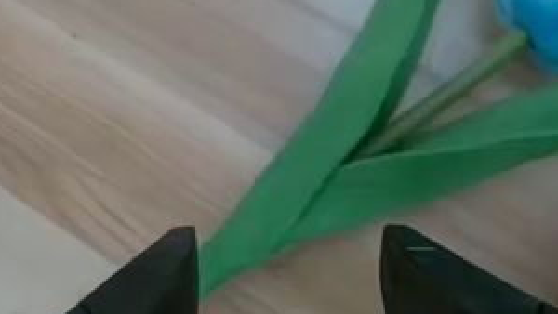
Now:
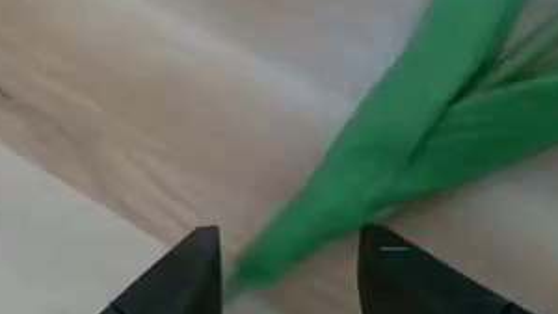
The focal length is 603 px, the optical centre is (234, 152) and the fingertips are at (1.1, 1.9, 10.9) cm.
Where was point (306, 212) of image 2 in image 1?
[228, 242]
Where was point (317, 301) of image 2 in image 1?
out of view
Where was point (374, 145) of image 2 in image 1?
[285, 191]
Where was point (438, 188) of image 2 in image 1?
[331, 234]
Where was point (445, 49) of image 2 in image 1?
[338, 117]
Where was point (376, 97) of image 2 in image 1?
[290, 149]
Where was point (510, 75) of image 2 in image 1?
[391, 144]
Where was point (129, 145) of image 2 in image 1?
[79, 173]
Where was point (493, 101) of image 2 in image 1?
[374, 163]
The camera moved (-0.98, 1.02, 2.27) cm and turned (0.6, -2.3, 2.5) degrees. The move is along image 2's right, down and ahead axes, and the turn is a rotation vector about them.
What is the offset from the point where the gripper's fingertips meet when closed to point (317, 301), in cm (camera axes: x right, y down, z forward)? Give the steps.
Match in image 1: out of view, so can't triangulate
Depth by eye: about 11.9 cm
Right of the camera = (x - centre x) * depth / focal length = (317 - 234) * 11.9 / 603 = 1.6 cm
Down from the camera = (y - centre y) * depth / focal length = (301 - 152) * 11.9 / 603 = 2.9 cm
Offset = (right, down, depth) - fingertips = (1.6, 2.9, 11.9) - (1.1, 1.9, 10.9) = (0.5, 1.0, 1.0) cm
Between the fingers? maybe
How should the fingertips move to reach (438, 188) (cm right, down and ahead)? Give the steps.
Match in image 1: (331, 234)
Lens distortion: small
With the camera's turn undone = (331, 234) rotated by (-0.6, 2.3, -2.5) degrees = (360, 236)
Parallax in x = 360 - 438 = -78 px
Pixels from centre = 360 - 234 = 126 px
Depth = (focal length * move right - pixels from centre * move ahead) / parallax = (603 * (-0.98) - 126 * 2.27) / (-78) = (-590.94 - 286.02) / (-78) = -876.96 / (-78) = 11.2 cm
Right of the camera = (x - centre x) * depth / focal length = (438 - 234) * 11.2 / 603 = 3.8 cm
Down from the camera = (y - centre y) * depth / focal length = (188 - 152) * 11.2 / 603 = 0.7 cm
Offset = (right, down, depth) - fingertips = (3.8, 0.7, 11.2) - (1.1, 1.9, 10.9) = (2.7, -1.2, 0.3) cm
Between the fingers? maybe
